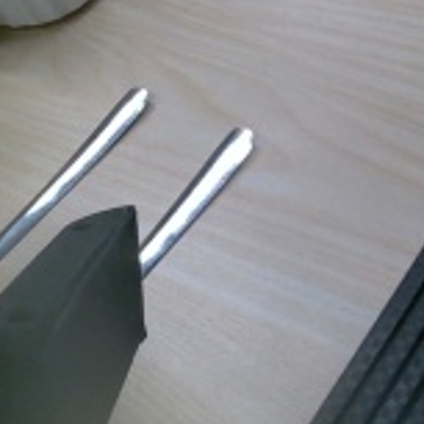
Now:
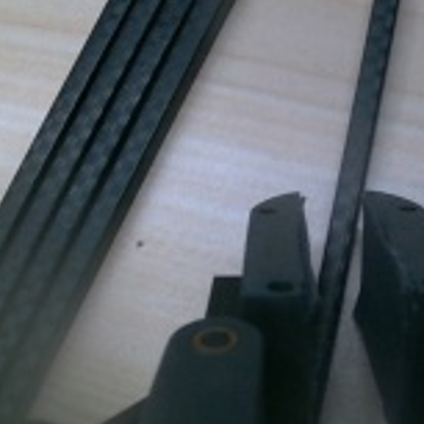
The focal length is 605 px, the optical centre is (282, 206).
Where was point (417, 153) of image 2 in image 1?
out of view
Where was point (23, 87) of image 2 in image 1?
[352, 285]
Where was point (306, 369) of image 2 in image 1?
on the gripper
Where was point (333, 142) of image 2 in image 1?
out of view
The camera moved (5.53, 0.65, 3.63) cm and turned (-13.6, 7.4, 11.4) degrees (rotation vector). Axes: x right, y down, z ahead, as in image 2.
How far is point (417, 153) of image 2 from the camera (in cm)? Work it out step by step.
Match in image 1: out of view, so can't triangulate
Depth by eye ≈ 12.0 cm
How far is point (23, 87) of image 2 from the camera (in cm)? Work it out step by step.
Match in image 1: (352, 285)
Lens distortion: small
With the camera's turn undone = (352, 285) rotated by (13.6, -7.4, -11.4) degrees = (274, 134)
Shift in x = 274 - 23 = 251 px
Pixels from centre = 274 - 282 = -8 px
Depth = (focal length × move right - pixels from centre × move ahead) / shift = (605 × 5.53 - (-8) × 3.63) / 251 = (3345.65 - (-29.04)) / 251 = 3374.69 / 251 = 13.4 cm
